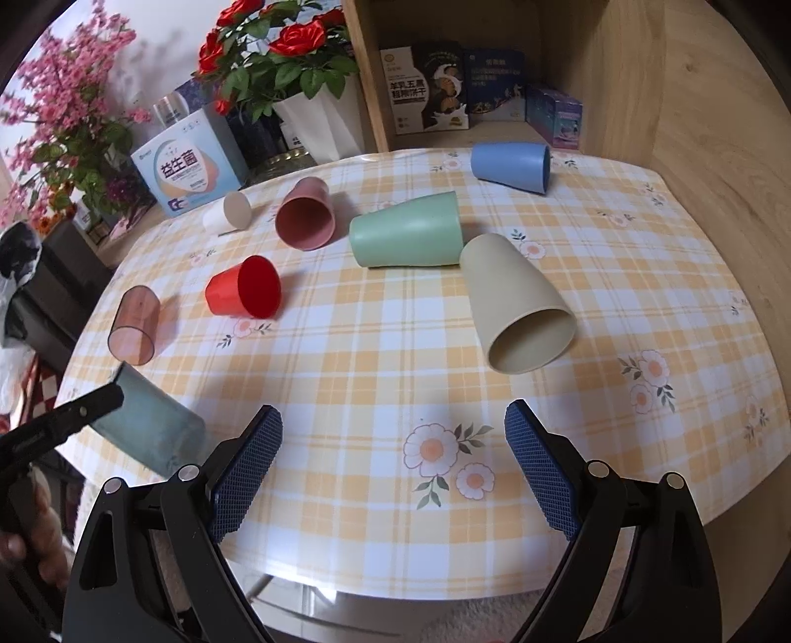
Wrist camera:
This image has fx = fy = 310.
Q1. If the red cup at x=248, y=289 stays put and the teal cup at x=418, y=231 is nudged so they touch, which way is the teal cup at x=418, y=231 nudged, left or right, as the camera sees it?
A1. left

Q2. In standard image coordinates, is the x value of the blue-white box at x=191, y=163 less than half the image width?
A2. yes

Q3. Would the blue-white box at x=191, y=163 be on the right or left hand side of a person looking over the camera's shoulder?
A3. left

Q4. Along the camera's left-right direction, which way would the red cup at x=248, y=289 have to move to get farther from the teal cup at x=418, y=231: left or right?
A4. left

